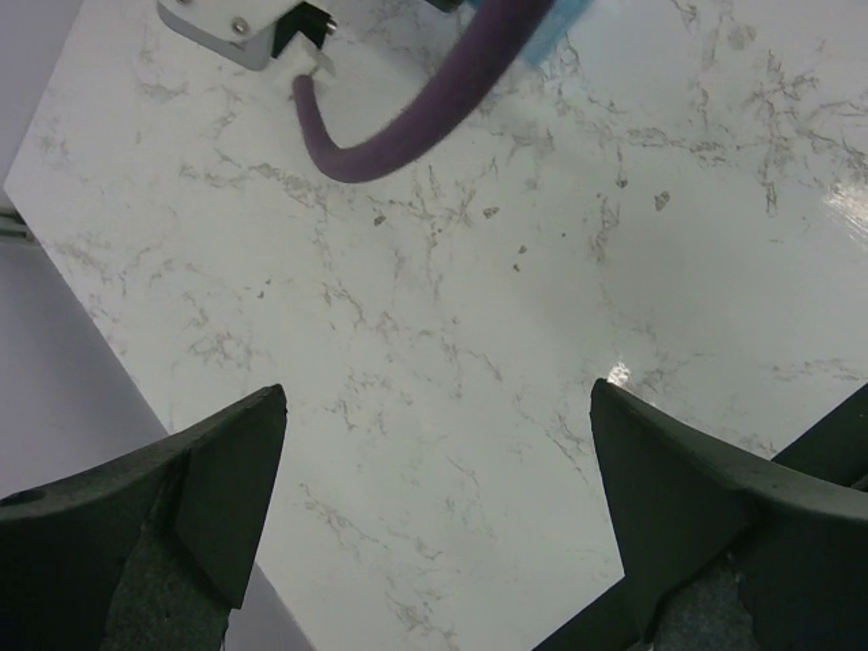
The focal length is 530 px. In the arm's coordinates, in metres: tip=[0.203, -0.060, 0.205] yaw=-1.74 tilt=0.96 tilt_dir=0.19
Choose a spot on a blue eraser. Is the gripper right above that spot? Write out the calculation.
Blue eraser: pixel (556, 27)
Spot straight below the gripper: (584, 354)
Error right in the picture ≈ -0.012 m
Error up in the picture ≈ 0.198 m
Picture right, in the arm's axes = (cos(yaw), sin(yaw)) = (cos(-1.74), sin(-1.74)) = (-0.168, -0.986)
Picture up, in the arm's axes = (-sin(yaw), cos(yaw)) = (0.986, -0.168)
Move = error right × picture right + error up × picture up = -0.012 × (-0.168, -0.986) + 0.198 × (0.986, -0.168) = (0.197, -0.021) m
Target = tip + move = (0.203, -0.060) + (0.197, -0.021) = (0.400, -0.081) m
Distance to move = √(0.197² + (-0.021)²) = 0.198 m
Lined up (within 0.02 m)? 0.198 ≥ 0.02, so no
